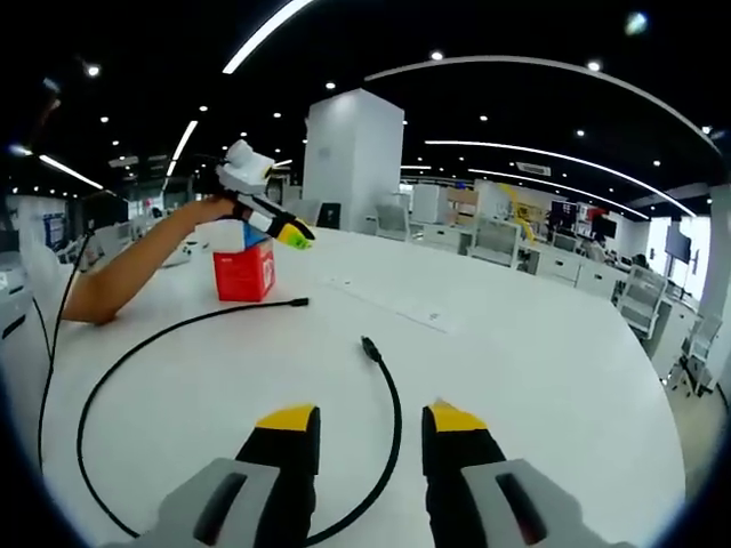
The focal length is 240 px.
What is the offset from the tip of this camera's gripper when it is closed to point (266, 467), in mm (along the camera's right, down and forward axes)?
(-42, 0, -73)

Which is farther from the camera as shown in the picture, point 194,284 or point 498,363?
point 194,284

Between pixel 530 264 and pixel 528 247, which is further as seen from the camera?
pixel 530 264

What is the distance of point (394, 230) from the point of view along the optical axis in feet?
8.299

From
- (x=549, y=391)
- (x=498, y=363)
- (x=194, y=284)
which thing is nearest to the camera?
(x=549, y=391)

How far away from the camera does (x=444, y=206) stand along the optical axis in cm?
232.8

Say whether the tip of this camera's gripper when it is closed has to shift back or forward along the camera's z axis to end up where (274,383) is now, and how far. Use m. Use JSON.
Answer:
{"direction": "forward", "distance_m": 0.084}

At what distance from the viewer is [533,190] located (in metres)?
4.717

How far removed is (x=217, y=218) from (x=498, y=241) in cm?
209.0

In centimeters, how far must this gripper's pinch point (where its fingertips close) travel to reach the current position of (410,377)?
12.1

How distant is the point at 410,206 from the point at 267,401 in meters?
2.470

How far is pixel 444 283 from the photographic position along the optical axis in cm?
53.6

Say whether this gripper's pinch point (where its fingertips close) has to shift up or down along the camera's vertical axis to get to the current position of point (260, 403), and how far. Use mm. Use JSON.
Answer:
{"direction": "down", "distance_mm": 48}

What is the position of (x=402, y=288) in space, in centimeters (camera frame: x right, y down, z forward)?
(7.0, 0.0, 48.3)

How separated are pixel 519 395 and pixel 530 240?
2.279 metres

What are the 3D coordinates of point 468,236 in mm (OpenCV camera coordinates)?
(964, -492, 2137)

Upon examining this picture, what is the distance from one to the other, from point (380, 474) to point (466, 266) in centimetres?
69.0

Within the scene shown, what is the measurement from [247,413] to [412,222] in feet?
7.830

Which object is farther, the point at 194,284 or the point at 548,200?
the point at 548,200

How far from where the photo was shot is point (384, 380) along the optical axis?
0.232 meters

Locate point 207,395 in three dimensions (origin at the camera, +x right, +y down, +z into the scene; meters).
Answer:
(-0.153, 0.102, 0.177)

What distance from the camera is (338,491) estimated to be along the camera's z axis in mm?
117

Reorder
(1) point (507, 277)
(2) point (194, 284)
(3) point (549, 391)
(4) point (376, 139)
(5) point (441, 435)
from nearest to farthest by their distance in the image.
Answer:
(5) point (441, 435) → (3) point (549, 391) → (2) point (194, 284) → (1) point (507, 277) → (4) point (376, 139)

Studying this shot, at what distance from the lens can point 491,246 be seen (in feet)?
6.315

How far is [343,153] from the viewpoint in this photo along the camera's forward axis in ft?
8.577

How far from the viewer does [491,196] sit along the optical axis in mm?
5324

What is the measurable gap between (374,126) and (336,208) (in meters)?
1.213
